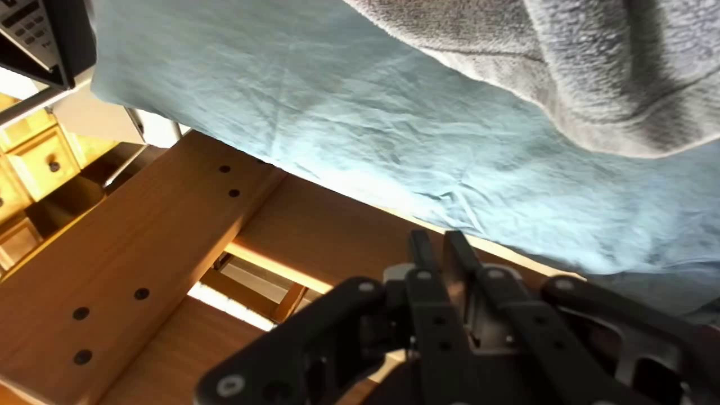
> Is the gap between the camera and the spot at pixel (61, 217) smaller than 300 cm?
Yes
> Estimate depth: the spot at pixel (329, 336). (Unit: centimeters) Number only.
10.0
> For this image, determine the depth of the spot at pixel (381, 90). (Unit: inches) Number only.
12.0
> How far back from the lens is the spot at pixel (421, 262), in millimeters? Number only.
140
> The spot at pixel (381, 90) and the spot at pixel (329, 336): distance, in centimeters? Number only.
23.6
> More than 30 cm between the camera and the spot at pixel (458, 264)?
No
